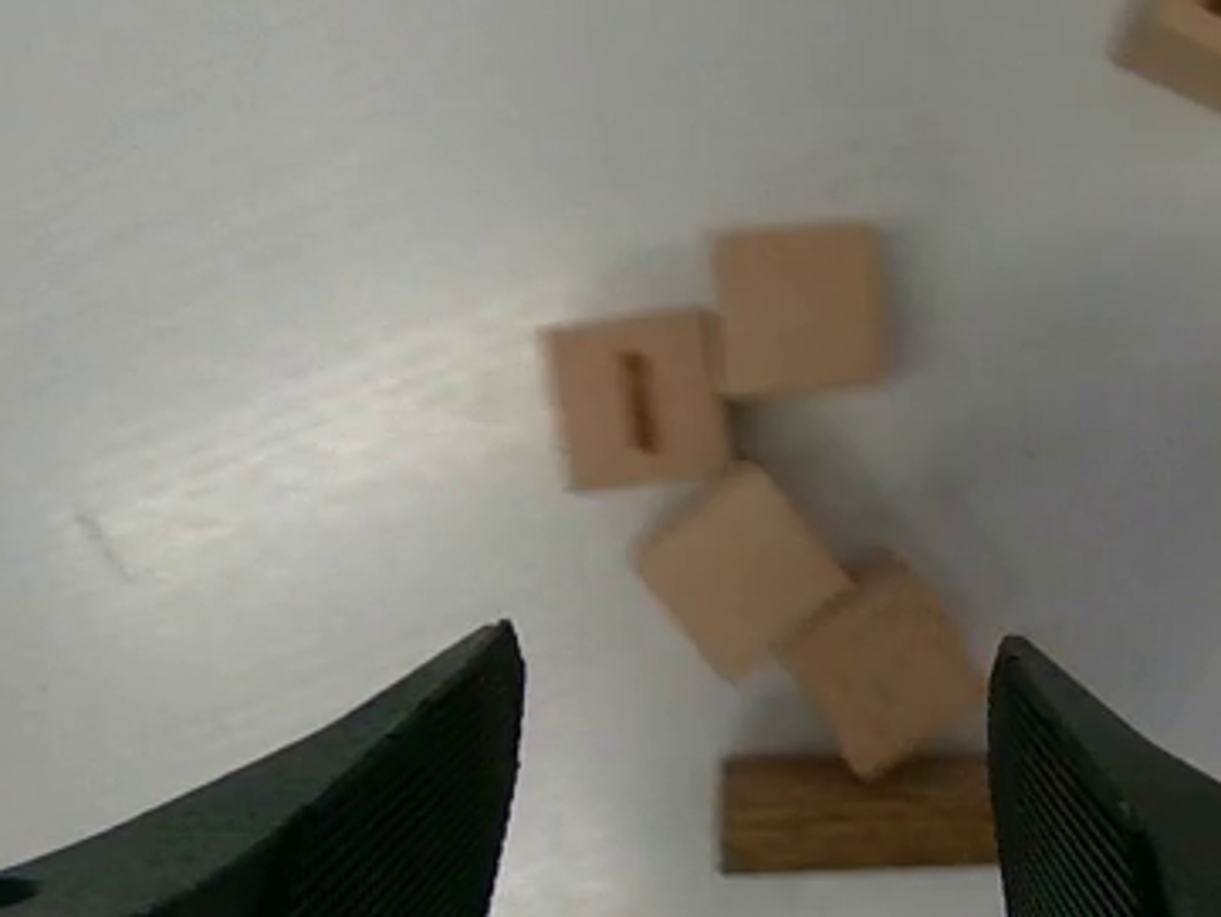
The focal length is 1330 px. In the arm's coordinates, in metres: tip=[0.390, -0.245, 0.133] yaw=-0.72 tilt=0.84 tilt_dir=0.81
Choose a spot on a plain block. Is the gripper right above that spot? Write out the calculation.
Plain block: pixel (806, 306)
Where the gripper would land: (747, 572)
Error right in the image ≈ 0.011 m
Error up in the image ≈ 0.048 m
Image right, in the arm's axes = (cos(yaw), sin(yaw)) = (cos(-0.72), sin(-0.72)) = (0.752, -0.659)
Image up, in the arm's axes = (-sin(yaw), cos(yaw)) = (0.659, 0.752)
Move = error right × image right + error up × image up = 0.011 × (0.752, -0.659) + 0.048 × (0.659, 0.752) = (0.040, 0.029) m
Goal = tip + move = (0.390, -0.245) + (0.040, 0.029) = (0.430, -0.216) m
Length of the move = √(0.040² + 0.029²) = 0.049 m
Lined up (within 0.02 m)? 0.049 ≥ 0.02, so no
